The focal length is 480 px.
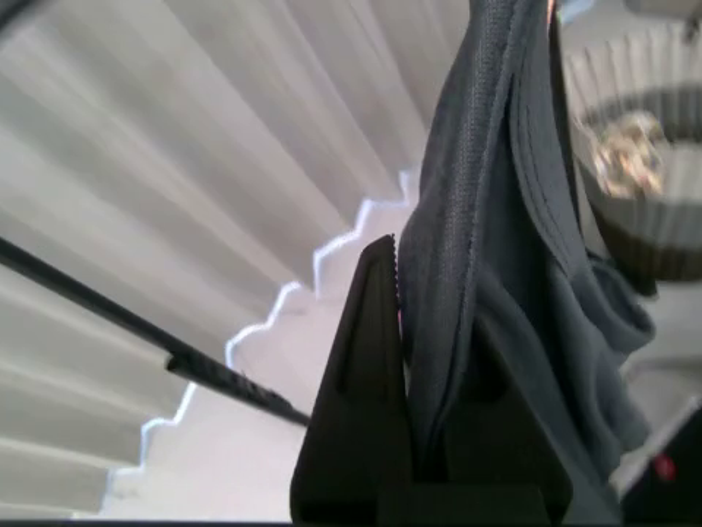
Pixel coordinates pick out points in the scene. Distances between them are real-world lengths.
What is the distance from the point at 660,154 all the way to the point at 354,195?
93.9cm

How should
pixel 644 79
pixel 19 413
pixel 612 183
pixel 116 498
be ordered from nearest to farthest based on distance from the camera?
pixel 612 183, pixel 644 79, pixel 19 413, pixel 116 498

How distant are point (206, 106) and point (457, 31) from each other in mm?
781

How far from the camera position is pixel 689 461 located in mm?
753

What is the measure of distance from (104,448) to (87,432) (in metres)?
0.083

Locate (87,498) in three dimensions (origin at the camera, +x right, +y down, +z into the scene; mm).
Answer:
(-820, 731, 1480)

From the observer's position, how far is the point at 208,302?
144.7 cm

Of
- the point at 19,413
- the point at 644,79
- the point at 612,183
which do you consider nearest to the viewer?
the point at 612,183

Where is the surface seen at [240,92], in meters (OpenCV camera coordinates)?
(-0.266, -0.412, 1.158)

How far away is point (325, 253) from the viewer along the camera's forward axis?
5.326 feet

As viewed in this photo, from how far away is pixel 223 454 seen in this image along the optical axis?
4.619 feet

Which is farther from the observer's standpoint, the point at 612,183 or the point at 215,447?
the point at 215,447

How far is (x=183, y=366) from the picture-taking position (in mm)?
639

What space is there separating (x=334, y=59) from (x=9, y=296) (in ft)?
3.174

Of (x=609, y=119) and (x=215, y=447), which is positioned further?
(x=215, y=447)

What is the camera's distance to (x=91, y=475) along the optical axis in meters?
1.472

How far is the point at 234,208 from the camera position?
1313 millimetres

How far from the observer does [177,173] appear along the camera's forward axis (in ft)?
3.844

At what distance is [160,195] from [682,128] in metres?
1.251

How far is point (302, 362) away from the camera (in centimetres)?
146.4

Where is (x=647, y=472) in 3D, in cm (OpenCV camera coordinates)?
(48.4, 34.1, 76.0)

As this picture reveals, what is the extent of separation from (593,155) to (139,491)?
5.058 ft

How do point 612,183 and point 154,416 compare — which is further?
point 154,416
